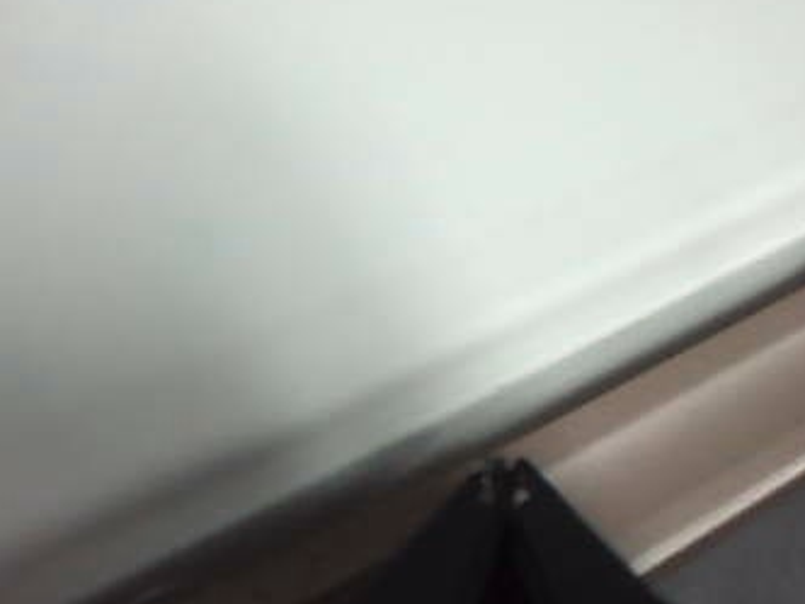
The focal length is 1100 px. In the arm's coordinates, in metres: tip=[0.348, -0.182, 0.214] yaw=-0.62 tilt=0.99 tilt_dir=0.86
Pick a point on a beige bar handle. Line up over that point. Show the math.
Beige bar handle: at (777, 399)
Where the gripper would land: (512, 542)
Gap right in the picture ~ 0.038 m
Gap up in the picture ~ 0.026 m
Picture right, in the arm's axes = (cos(yaw), sin(yaw)) = (cos(-0.62), sin(-0.62)) = (0.814, -0.581)
Picture up, in the arm's axes = (-sin(yaw), cos(yaw)) = (0.581, 0.814)
Move = gap right * picture right + gap up * picture up = 0.038 * (0.814, -0.581) + 0.026 * (0.581, 0.814) = (0.046, -0.001) m
New position = tip + move = (0.348, -0.182) + (0.046, -0.001) = (0.394, -0.183) m
Distance to move = sqrt(0.046**2 + (-0.001)**2) = 0.046 m
Lined up before moving (within 0.02 m)? 0.046 >= 0.02, so no
